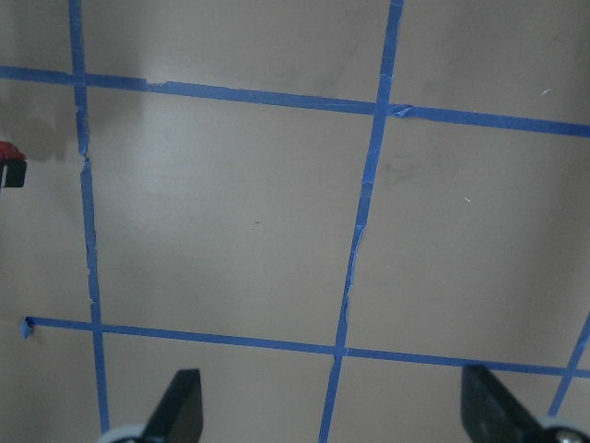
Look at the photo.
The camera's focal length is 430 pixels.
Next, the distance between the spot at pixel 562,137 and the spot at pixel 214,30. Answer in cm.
approximately 29.2 cm
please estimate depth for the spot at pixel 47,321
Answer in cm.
approximately 42.4 cm
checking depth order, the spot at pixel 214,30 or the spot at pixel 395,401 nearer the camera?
the spot at pixel 214,30
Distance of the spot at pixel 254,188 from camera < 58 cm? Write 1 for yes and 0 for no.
1
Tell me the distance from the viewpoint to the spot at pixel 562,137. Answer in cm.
approximately 34.9 cm
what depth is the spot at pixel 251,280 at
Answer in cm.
approximately 40.3 cm
